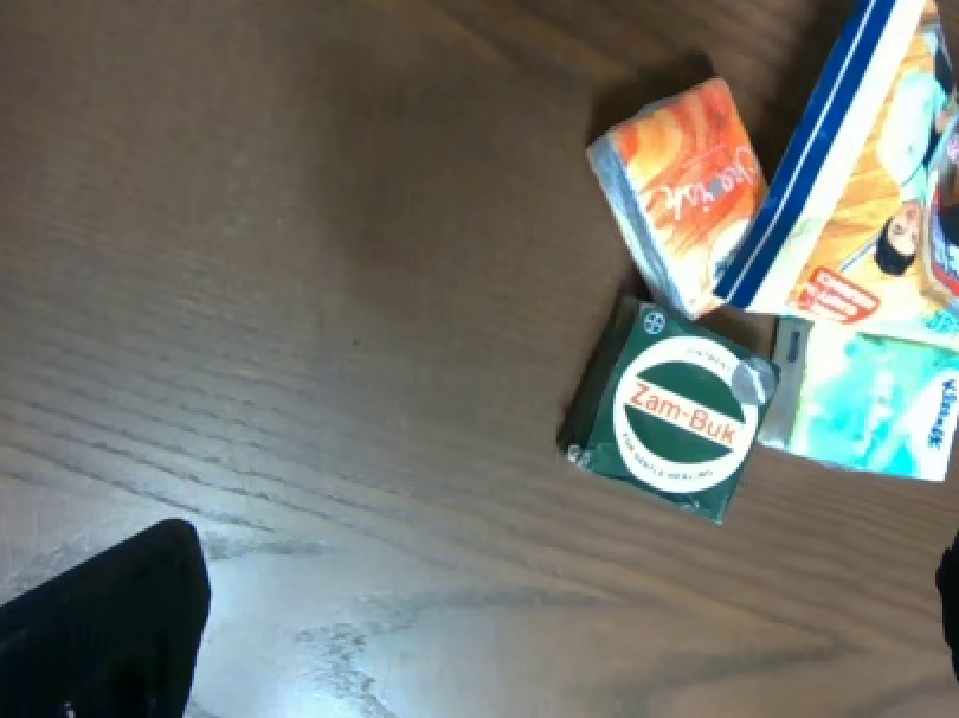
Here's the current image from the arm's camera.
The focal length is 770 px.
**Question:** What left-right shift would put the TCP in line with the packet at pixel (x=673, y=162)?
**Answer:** Looks like 37mm right.

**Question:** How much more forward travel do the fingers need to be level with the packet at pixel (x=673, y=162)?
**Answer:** The packet at pixel (x=673, y=162): 188mm.

